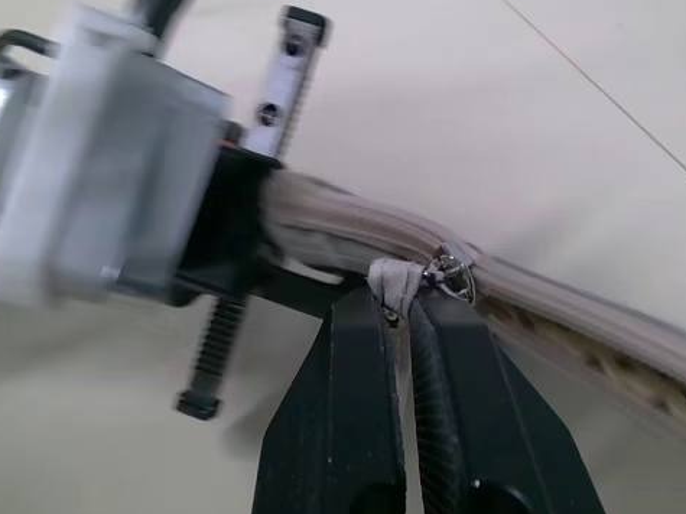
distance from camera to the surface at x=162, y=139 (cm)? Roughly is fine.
I'd estimate 11 centimetres.
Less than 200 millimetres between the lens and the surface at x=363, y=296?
yes
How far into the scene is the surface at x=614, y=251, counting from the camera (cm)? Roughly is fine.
Maybe 24 centimetres.
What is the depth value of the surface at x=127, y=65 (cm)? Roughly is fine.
I'd estimate 11 centimetres.
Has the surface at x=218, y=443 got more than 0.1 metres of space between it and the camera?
yes
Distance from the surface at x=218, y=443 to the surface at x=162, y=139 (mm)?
Close to 102 millimetres.
